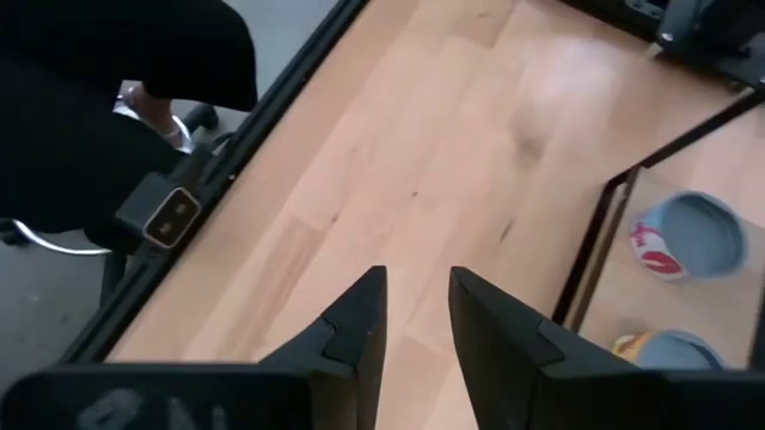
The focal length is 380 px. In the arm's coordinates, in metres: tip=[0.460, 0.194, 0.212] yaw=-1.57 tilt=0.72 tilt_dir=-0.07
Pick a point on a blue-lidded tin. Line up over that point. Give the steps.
Blue-lidded tin: pixel (686, 234)
Where the gripper would land: (377, 330)
Error right in the picture: about 0.228 m
Error up in the picture: about 0.067 m
Picture right, in the arm's axes = (cos(yaw), sin(yaw)) = (cos(-1.57), sin(-1.57)) = (0.001, -1.000)
Picture up, in the arm's axes = (-sin(yaw), cos(yaw)) = (1.000, 0.001)
Move = error right * picture right + error up * picture up = 0.228 * (0.001, -1.000) + 0.067 * (1.000, 0.001) = (0.067, -0.228) m
New position = tip + move = (0.460, 0.194) + (0.067, -0.228) = (0.527, -0.034) m
Length of the move = sqrt(0.067^2 + (-0.228)^2) = 0.238 m
Lined up already (within 0.02 m)? 0.238 >= 0.02, so no
